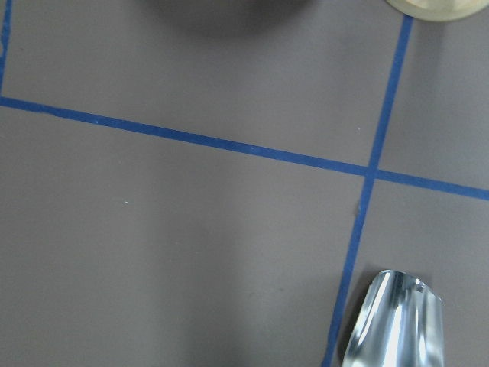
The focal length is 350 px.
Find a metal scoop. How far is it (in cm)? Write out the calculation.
Location: (398, 332)
Edge pixels: (357, 318), (442, 318)
Span in the image = 442 - 357 = 85 px
Physical span ≈ 9.2 cm
Depth = focal length · physical span / span in the image = 350 · 9.2 / 85 = 37.9 cm
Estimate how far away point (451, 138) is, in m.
0.36
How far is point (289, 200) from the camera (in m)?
0.37
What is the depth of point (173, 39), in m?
0.36
